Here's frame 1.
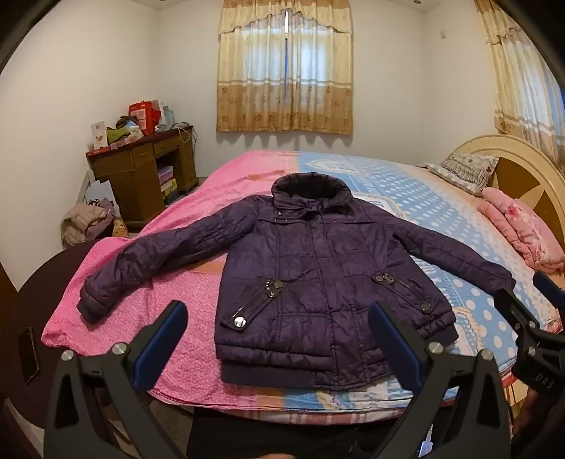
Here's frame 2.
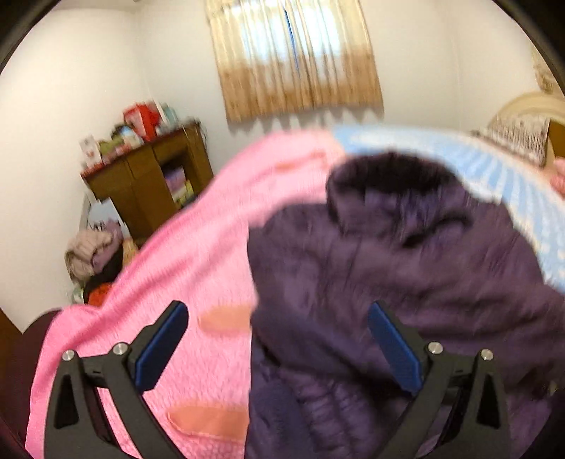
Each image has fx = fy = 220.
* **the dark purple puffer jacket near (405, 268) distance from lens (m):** 0.22
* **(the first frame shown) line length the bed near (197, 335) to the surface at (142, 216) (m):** 1.62
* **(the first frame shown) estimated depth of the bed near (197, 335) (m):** 0.31
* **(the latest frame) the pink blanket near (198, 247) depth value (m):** 0.33
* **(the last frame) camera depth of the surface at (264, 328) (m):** 0.18
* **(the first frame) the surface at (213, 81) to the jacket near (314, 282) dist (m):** 2.50
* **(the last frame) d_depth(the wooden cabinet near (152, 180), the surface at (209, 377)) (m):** 1.14
